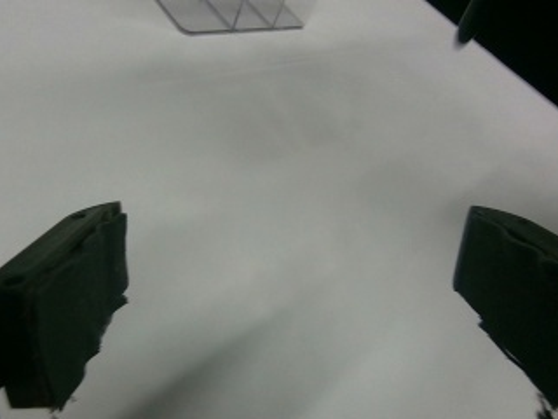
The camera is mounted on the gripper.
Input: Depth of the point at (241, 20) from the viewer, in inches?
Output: 11.7
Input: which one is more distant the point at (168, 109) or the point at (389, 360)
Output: point at (168, 109)
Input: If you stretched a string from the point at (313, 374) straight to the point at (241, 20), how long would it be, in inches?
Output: 10.3
